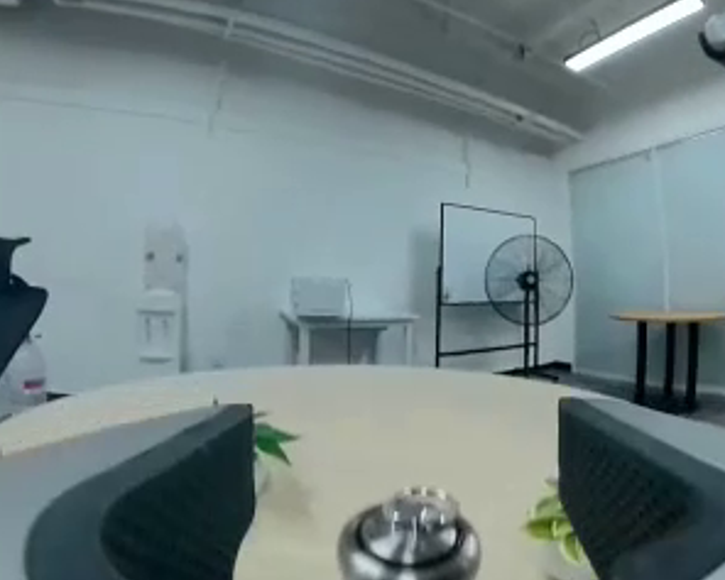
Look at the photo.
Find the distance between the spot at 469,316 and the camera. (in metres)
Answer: Around 3.319 m.
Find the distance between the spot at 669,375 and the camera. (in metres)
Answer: Around 2.486 m.
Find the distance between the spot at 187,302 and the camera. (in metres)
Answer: Around 2.511 m.
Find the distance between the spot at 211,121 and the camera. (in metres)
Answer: Around 2.537 m.
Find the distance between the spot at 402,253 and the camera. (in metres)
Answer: Around 3.175 m.
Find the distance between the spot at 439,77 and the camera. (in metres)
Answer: Around 2.639 m.
